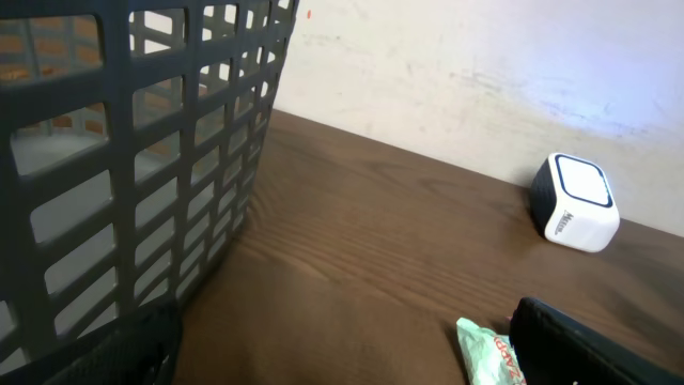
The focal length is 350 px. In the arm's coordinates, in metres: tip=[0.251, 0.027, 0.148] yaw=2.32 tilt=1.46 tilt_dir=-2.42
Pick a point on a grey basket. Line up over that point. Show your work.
Grey basket: pixel (139, 79)
Going straight down, the gripper lands: below the image
Error right in the image ≈ -0.074 m
Error up in the image ≈ 0.047 m
Image right, in the arm's axes = (cos(yaw), sin(yaw)) = (cos(2.32), sin(2.32)) = (-0.681, 0.732)
Image up, in the arm's axes = (-sin(yaw), cos(yaw)) = (-0.732, -0.681)
Move = error right × image right + error up × image up = -0.074 × (-0.681, 0.732) + 0.047 × (-0.732, -0.681) = (0.016, -0.086) m
Target = tip + move = (0.251, 0.027) + (0.016, -0.086) = (0.267, -0.059) m
Length of the move = √(0.016² + (-0.086)²) = 0.087 m
Lined up before moving (within 0.02 m)? 0.087 ≥ 0.02, so no
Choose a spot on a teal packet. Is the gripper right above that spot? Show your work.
Teal packet: pixel (490, 358)
Going straight down, the gripper lands: below the image
Error right in the image ≈ 0.150 m
Error up in the image ≈ 0.090 m
Image right, in the arm's axes = (cos(yaw), sin(yaw)) = (cos(2.32), sin(2.32)) = (-0.681, 0.732)
Image up, in the arm's axes = (-sin(yaw), cos(yaw)) = (-0.732, -0.681)
Move = error right × image right + error up × image up = 0.150 × (-0.681, 0.732) + 0.090 × (-0.732, -0.681) = (-0.168, 0.049) m
Target = tip + move = (0.251, 0.027) + (-0.168, 0.049) = (0.083, 0.076) m
Length of the move = √((-0.168)² + 0.049²) = 0.175 m
Lined up (within 0.02 m)? 0.175 ≥ 0.02, so no
